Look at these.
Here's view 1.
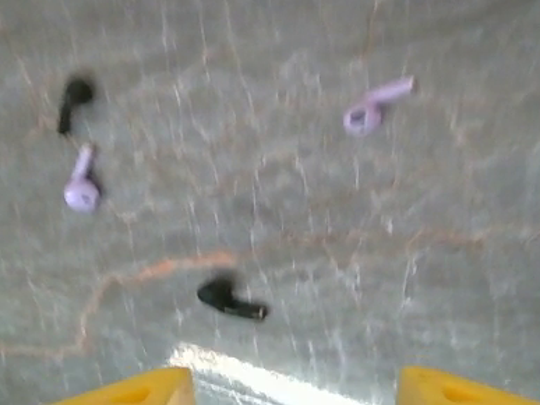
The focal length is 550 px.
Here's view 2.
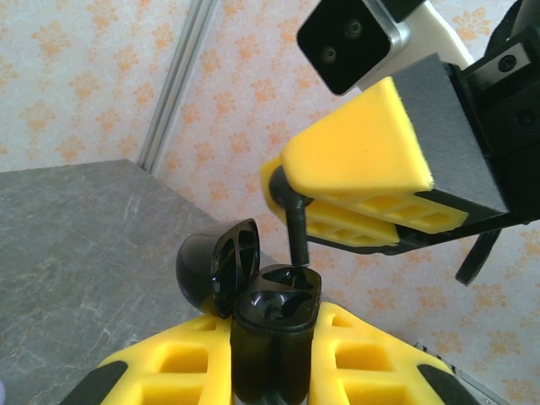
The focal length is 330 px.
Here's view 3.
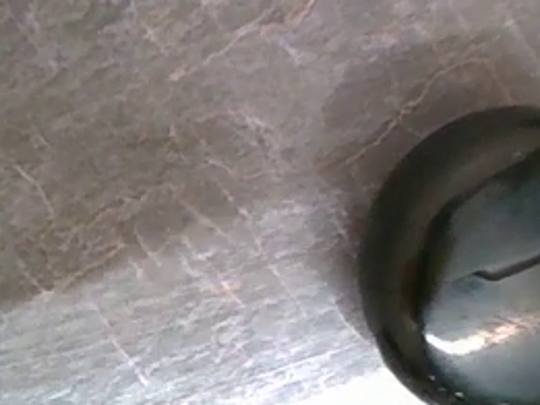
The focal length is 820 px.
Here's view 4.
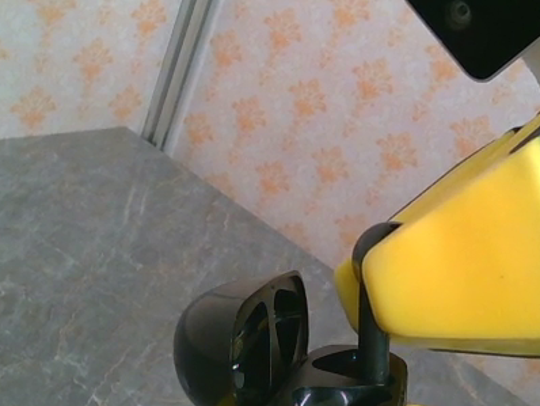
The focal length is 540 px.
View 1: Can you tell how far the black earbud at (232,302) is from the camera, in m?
0.255
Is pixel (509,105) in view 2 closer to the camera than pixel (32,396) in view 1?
Yes.
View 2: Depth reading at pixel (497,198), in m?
0.101
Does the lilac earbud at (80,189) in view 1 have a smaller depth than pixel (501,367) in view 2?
Yes.
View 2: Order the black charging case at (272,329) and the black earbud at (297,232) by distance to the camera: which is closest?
black charging case
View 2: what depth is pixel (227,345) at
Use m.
0.068
